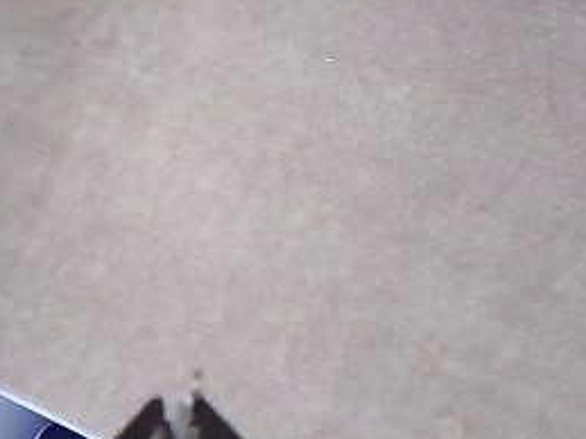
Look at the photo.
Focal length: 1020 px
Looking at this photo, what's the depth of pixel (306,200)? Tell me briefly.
Approximately 39.7 centimeters.
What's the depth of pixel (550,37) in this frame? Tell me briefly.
Roughly 38.7 centimeters.
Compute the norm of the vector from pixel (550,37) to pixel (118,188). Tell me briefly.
Roughly 17.6 centimeters in a straight line.
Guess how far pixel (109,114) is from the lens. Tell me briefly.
Its depth is about 42.4 centimeters.
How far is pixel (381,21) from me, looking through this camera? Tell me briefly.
It's about 40.4 centimeters away.
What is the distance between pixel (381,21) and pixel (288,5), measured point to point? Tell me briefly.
3.8 centimeters or so.
